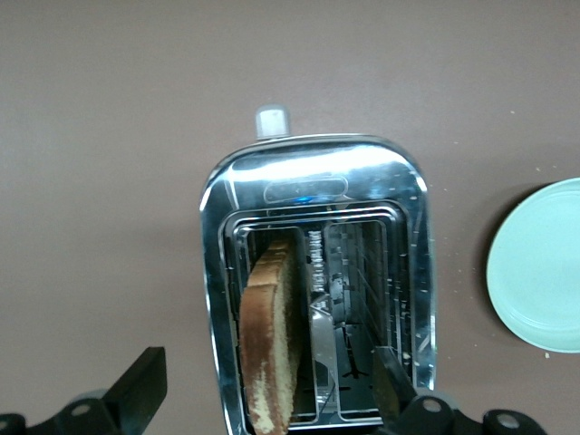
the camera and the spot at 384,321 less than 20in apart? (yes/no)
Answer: yes
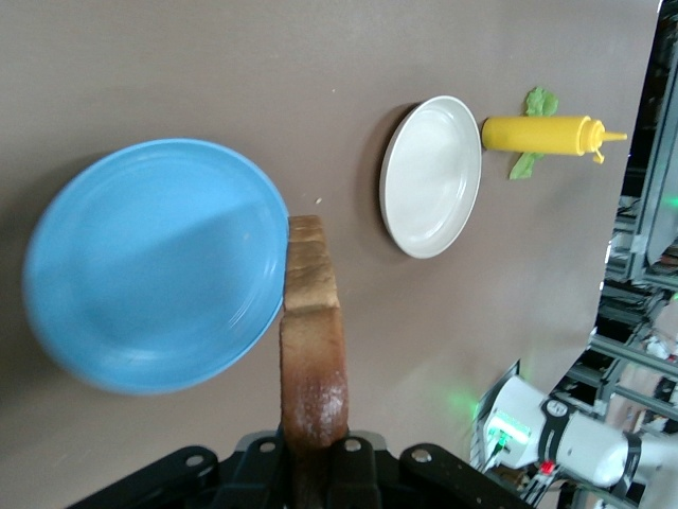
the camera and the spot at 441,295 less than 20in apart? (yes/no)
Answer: no
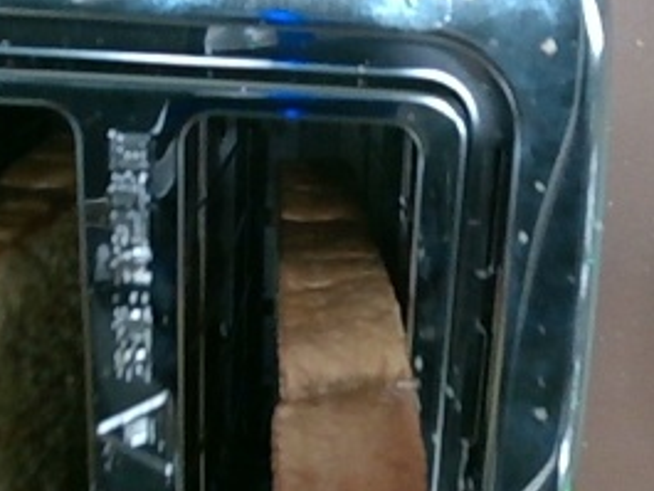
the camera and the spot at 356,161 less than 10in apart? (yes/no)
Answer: yes
